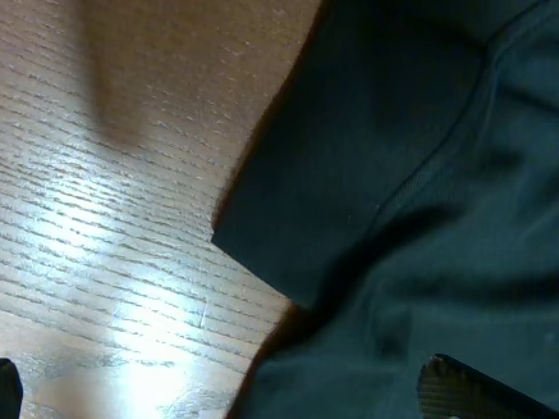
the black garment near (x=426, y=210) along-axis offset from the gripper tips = 101 millimeters
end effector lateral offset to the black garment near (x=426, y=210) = 93 millimeters right
